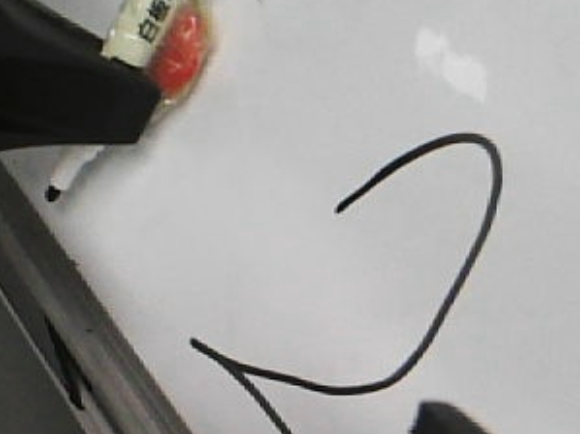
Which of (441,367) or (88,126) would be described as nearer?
(441,367)

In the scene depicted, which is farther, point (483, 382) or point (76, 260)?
point (76, 260)

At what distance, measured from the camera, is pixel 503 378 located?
238 millimetres

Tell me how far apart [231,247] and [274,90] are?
0.162 feet

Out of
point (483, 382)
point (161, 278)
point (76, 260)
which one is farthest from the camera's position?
point (76, 260)

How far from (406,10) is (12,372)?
3.765 feet

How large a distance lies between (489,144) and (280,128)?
6.5 cm

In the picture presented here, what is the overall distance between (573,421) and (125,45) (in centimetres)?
16.3

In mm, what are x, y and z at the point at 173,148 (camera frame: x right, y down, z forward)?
(-38, -22, 307)

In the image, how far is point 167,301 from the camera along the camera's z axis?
30.5cm

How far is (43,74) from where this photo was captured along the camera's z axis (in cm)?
26.0

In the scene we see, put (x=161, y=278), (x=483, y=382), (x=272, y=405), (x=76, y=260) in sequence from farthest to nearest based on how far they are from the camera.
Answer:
1. (x=76, y=260)
2. (x=161, y=278)
3. (x=272, y=405)
4. (x=483, y=382)

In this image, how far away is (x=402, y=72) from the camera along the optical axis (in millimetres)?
260

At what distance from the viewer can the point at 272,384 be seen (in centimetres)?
27.8

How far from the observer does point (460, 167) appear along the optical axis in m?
0.25

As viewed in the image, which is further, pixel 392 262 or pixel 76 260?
pixel 76 260

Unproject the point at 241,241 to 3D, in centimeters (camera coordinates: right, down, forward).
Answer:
(-1.5, 0.7, 28.8)

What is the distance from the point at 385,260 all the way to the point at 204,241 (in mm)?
64

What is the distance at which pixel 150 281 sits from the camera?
0.31 metres

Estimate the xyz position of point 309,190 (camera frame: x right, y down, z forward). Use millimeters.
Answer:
(5, -8, 275)

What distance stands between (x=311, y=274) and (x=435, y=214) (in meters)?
0.04

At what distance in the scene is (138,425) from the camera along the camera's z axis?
30.2cm

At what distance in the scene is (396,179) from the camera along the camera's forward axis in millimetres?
259
